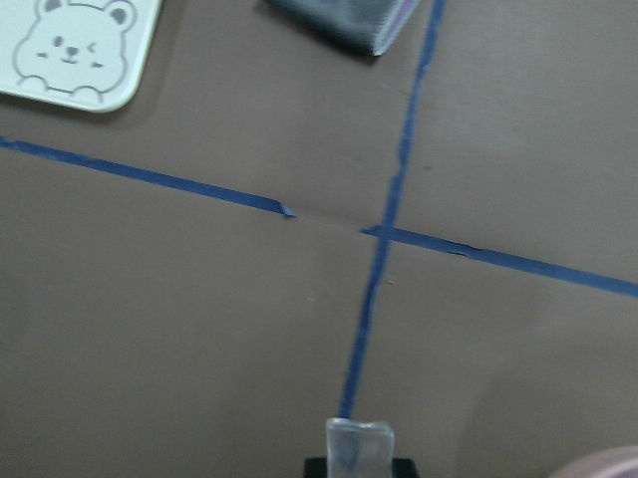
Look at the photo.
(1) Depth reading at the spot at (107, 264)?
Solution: Approximately 38.4 cm.
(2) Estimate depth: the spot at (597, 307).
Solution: Approximately 33.4 cm.
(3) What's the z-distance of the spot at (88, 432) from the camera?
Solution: Estimated at 36.6 cm.
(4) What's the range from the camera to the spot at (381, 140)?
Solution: 36.9 cm from the camera.
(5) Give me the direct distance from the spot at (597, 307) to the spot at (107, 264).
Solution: They're about 38.3 cm apart.
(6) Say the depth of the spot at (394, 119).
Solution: It's roughly 37.0 cm from the lens.
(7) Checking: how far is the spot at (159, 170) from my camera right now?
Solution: Somewhere near 38.9 cm.
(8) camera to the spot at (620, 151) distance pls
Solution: Looks like 34.6 cm.
